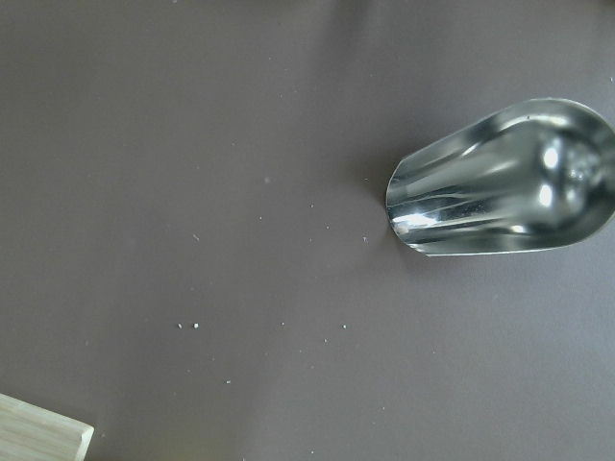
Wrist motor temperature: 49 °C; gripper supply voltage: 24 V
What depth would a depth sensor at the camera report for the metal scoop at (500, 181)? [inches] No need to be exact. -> 12 inches
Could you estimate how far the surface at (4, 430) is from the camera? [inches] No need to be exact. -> 12 inches
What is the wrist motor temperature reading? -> The wrist motor temperature is 49 °C.
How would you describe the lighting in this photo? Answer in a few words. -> Dim, with some bright reflections
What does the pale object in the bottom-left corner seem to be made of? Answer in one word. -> Wood
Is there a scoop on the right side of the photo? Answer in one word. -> Yes
